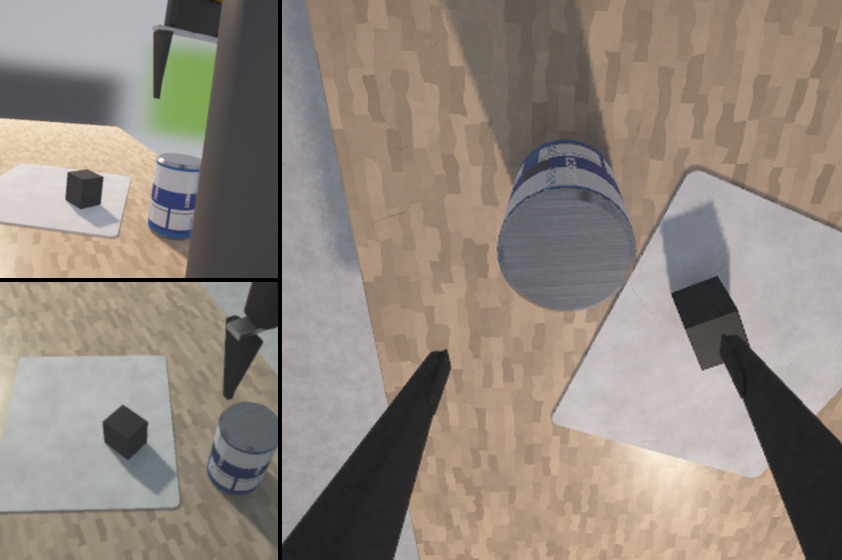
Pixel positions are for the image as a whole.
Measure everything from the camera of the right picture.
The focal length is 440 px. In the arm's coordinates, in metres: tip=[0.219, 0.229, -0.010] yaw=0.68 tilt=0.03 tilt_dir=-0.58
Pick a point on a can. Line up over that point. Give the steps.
Can: pixel (565, 229)
Where the gripper would land: (578, 246)
Gap right in the image ≈ -0.005 m
Gap up in the image ≈ 0.009 m
Image right, in the arm's axes = (cos(yaw), sin(yaw)) = (cos(0.68), sin(0.68)) = (0.778, 0.629)
Image up, in the arm's axes = (-sin(yaw), cos(yaw)) = (-0.629, 0.778)
Move = gap right × image right + gap up × image up = -0.005 × (0.778, 0.629) + 0.009 × (-0.629, 0.778) = (-0.010, 0.004) m
Target = tip + move = (0.219, 0.229) + (-0.010, 0.004) = (0.209, 0.233) m
Distance to move = √((-0.010)² + 0.004²) = 0.011 m
Lined up before moving (within 0.02 m)? 0.011 < 0.02, so yes
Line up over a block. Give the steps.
Block: pixel (708, 318)
Where the gripper would land: (578, 246)
Gap right in the image ≈ 0.094 m
Gap up in the image ≈ -0.097 m
Image right, in the arm's axes = (cos(yaw), sin(yaw)) = (cos(0.68), sin(0.68)) = (0.778, 0.629)
Image up, in the arm's axes = (-sin(yaw), cos(yaw)) = (-0.629, 0.778)
Move = gap right × image right + gap up × image up = 0.094 × (0.778, 0.629) + (-0.097) × (-0.629, 0.778) = (0.134, -0.016) m
Target = tip + move = (0.219, 0.229) + (0.134, -0.016) = (0.353, 0.213) m
Distance to move = √(0.134² + (-0.016)²) = 0.135 m
Lined up before moving (within 0.02 m)? 0.135 ≥ 0.02, so no
